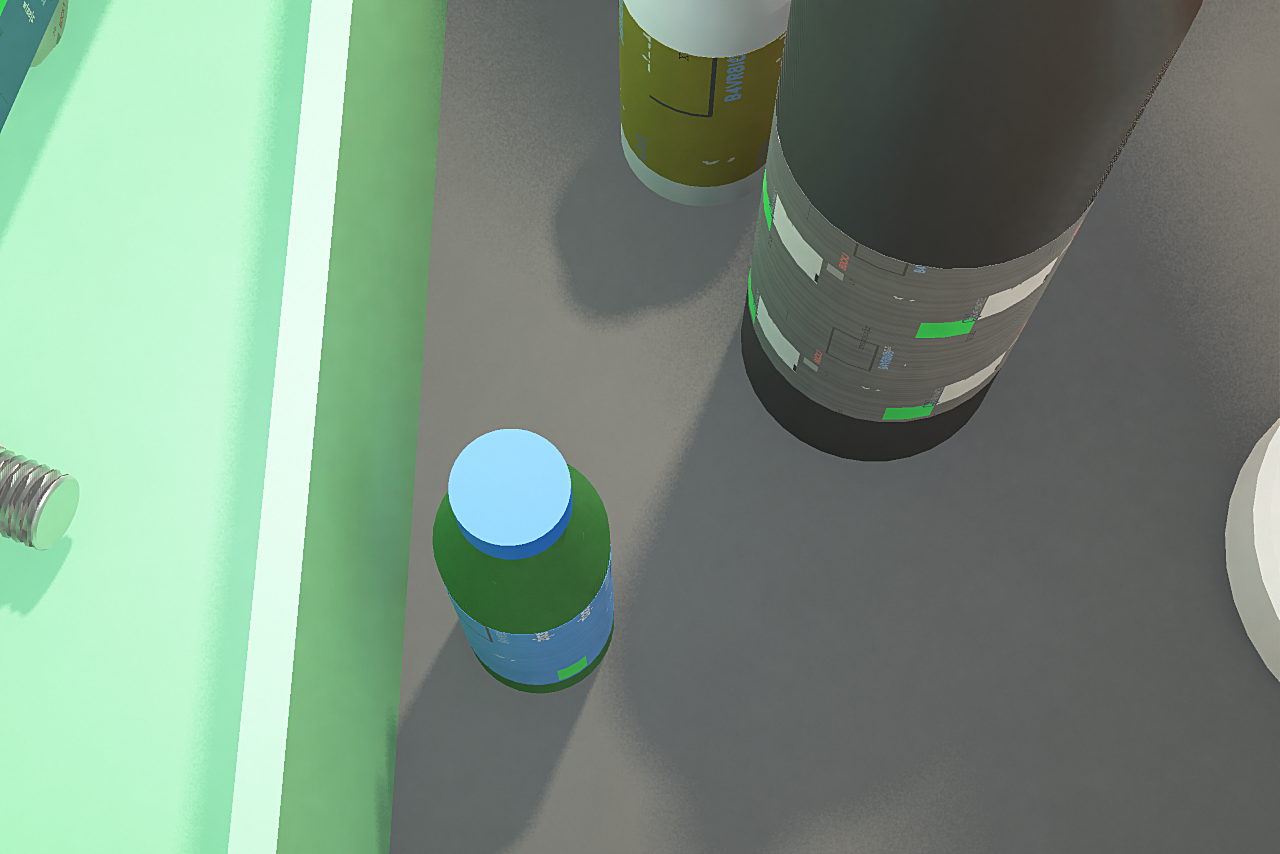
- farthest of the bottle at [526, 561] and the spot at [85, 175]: The spot at [85, 175].
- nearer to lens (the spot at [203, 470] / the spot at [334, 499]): The spot at [334, 499].
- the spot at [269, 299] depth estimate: 59.0 centimetres.
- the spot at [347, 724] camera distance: 45.2 centimetres.
